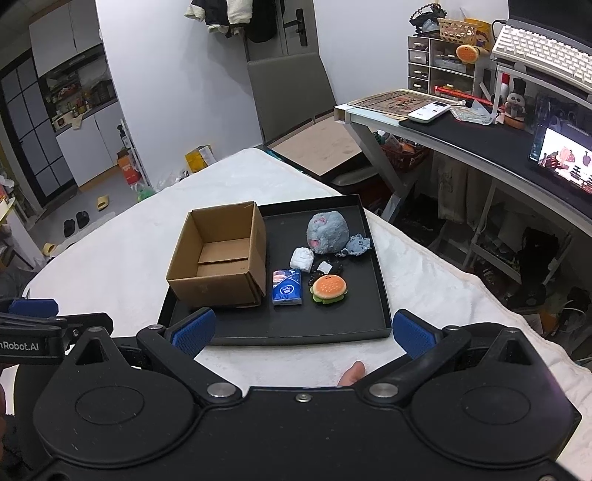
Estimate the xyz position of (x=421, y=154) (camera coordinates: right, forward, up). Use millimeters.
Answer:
(363, 762, 277)

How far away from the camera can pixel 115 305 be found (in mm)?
514

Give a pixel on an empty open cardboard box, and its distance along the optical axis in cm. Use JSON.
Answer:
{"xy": [222, 259], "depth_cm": 55.7}

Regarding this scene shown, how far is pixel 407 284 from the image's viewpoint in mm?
466

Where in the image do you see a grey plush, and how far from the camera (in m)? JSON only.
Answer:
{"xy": [326, 232], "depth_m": 0.510}

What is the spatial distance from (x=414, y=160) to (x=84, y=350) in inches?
33.40

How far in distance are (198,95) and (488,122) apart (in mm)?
1651

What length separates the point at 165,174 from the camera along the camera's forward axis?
163.9cm

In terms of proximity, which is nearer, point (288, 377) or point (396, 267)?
point (288, 377)

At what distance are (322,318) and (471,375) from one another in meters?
0.405

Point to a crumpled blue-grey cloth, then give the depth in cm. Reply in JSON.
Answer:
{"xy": [358, 245], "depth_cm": 52.0}

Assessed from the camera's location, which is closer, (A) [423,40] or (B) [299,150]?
(A) [423,40]

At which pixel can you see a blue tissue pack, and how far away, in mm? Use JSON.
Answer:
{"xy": [287, 287], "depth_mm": 477}

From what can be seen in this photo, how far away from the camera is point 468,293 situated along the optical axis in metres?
0.415

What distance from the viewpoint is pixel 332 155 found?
2.822ft

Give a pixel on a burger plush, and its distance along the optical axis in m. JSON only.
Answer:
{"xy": [328, 289], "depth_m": 0.454}

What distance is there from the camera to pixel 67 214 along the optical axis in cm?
187.9

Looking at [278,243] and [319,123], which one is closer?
[278,243]

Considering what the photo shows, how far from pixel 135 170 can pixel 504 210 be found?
2.467m

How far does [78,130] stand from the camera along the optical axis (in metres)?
1.845

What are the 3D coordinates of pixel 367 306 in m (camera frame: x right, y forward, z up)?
(0.109, 0.455, -0.106)

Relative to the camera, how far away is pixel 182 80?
1379mm

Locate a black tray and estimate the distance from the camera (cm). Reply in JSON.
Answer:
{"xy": [381, 296], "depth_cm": 45.4}
